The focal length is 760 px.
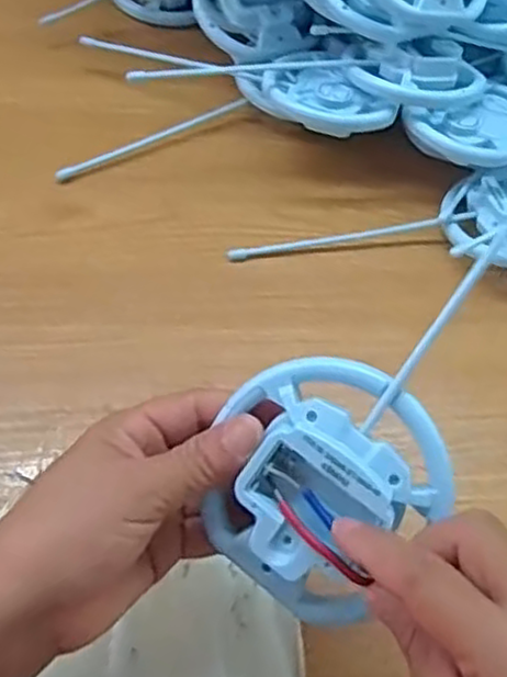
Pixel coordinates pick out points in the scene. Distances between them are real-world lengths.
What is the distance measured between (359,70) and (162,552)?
34.3 centimetres

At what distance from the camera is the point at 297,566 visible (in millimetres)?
318

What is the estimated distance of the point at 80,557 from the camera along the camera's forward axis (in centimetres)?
30.4

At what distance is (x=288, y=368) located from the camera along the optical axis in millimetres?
330

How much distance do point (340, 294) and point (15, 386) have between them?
0.671 feet

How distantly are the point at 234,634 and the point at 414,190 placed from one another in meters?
0.320

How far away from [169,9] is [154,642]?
1.657 feet

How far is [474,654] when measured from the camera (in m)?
0.251

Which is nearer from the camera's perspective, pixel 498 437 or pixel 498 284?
pixel 498 437

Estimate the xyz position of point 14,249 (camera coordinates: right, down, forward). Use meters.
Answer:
(-0.153, -0.060, 0.504)

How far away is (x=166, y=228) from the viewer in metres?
0.524

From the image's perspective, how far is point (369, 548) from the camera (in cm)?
28.4

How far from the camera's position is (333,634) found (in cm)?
39.8

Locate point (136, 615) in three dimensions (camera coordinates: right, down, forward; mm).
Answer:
(-53, 128, 393)

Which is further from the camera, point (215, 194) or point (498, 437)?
point (215, 194)

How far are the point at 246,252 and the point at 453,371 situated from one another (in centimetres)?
15.6

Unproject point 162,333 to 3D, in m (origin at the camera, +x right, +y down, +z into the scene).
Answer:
(-0.055, -0.006, 0.488)

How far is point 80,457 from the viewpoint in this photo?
1.081 feet

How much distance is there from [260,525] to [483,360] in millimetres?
225

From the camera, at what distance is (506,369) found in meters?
0.481
